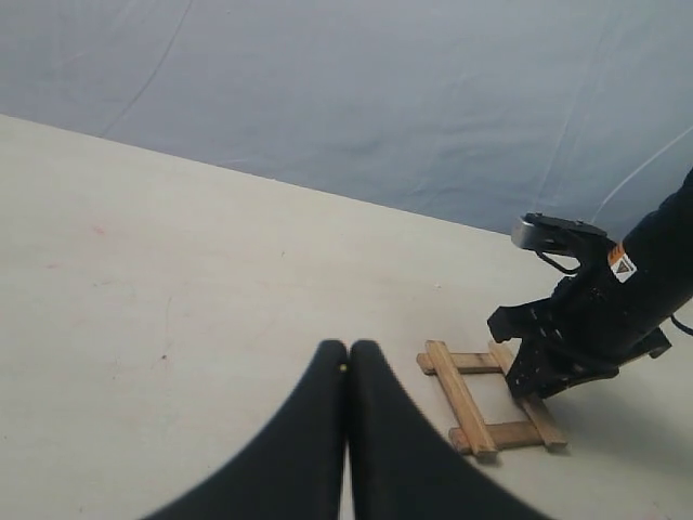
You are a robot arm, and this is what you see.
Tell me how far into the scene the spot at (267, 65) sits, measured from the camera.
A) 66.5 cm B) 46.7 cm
A) 66.5 cm
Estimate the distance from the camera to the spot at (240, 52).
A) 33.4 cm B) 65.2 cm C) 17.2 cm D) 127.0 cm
B) 65.2 cm
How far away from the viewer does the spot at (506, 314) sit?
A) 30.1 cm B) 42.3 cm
B) 42.3 cm
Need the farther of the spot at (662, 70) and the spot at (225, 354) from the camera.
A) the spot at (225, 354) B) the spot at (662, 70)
B) the spot at (662, 70)
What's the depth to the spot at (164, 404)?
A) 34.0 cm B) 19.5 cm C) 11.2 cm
A) 34.0 cm
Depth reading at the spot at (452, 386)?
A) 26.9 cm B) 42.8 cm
B) 42.8 cm
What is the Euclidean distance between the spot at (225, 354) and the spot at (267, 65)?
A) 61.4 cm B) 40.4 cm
B) 40.4 cm
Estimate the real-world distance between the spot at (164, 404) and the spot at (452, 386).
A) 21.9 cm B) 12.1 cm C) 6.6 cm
A) 21.9 cm
